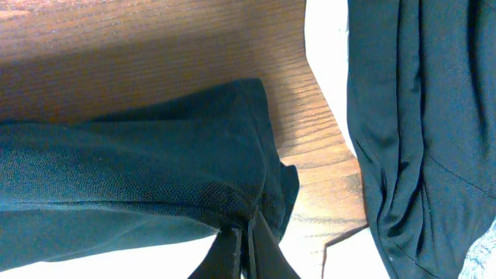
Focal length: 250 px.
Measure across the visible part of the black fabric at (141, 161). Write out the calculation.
Real size: about 12.5 cm
Edges: (136, 109), (151, 245)
Size in pixels = sqrt((151 - 136)^2 + (245 - 109)^2) = 137 px
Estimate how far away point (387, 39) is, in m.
0.202
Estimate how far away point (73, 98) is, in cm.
20.1
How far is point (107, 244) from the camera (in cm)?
22.0
